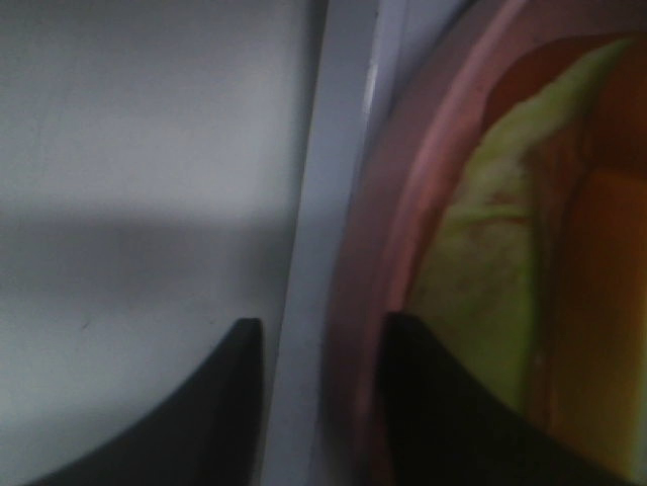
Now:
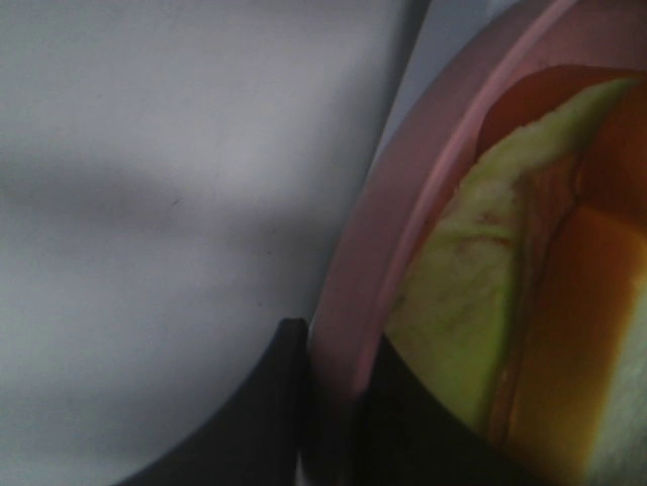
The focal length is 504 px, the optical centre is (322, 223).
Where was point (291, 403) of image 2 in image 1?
on the gripper
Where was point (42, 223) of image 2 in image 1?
out of view
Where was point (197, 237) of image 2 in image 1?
[119, 360]
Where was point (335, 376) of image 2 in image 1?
moved
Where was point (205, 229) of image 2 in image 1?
[126, 349]
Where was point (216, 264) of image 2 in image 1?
[151, 382]
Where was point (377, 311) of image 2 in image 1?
moved
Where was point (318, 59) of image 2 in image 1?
[207, 134]
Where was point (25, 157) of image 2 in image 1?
out of view
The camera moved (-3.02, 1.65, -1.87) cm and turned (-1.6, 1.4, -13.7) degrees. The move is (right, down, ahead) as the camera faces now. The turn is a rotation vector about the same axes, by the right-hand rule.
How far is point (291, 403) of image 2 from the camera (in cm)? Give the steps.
Match in image 1: it moves with the camera, so can't triangulate
Depth by eye ~ 8.2 cm
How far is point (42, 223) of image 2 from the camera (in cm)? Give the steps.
Match in image 1: out of view, so can't triangulate
Depth by eye ~ 15.0 cm
